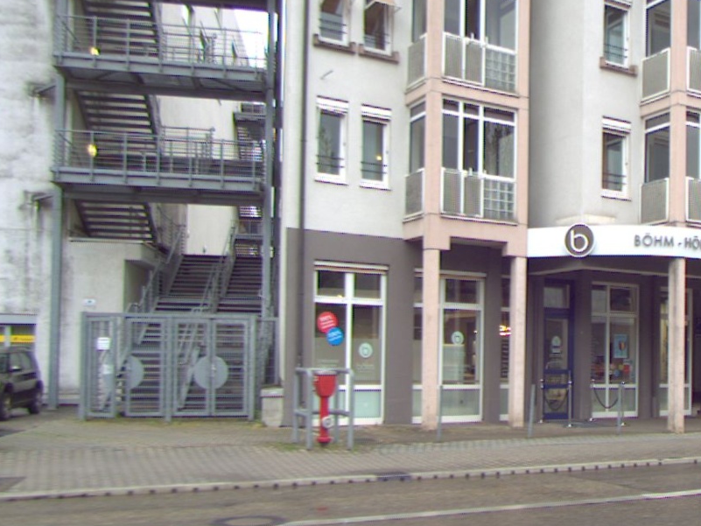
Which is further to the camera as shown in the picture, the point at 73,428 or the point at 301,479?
the point at 73,428

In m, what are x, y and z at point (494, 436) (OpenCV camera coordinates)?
(2.67, 3.08, 15.63)

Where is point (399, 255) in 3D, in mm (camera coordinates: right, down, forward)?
(1116, -155, 19090)

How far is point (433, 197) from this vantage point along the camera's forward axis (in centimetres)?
1814

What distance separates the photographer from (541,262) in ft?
63.5

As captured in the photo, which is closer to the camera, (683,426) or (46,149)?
(683,426)

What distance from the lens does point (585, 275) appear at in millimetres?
20865

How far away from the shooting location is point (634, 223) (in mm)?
17726

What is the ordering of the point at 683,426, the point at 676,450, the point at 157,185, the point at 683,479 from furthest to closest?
the point at 157,185, the point at 683,426, the point at 676,450, the point at 683,479

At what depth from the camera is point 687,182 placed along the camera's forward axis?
18014 millimetres

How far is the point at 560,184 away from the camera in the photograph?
744 inches

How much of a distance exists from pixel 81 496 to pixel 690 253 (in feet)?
42.6

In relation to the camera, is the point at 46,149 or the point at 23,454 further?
the point at 46,149

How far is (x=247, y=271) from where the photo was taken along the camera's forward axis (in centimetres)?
3130

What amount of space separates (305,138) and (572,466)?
9.00 m

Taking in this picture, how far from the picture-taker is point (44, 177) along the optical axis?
1026 inches

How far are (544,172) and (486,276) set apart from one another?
265cm

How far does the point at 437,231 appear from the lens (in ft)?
59.4

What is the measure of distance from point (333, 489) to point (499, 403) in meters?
10.4

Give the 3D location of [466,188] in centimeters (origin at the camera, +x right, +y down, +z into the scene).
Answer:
(251, -154, 1848)

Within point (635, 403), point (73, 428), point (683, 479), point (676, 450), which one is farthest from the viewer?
point (635, 403)

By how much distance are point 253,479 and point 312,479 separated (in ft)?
2.54

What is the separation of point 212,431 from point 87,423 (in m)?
2.91
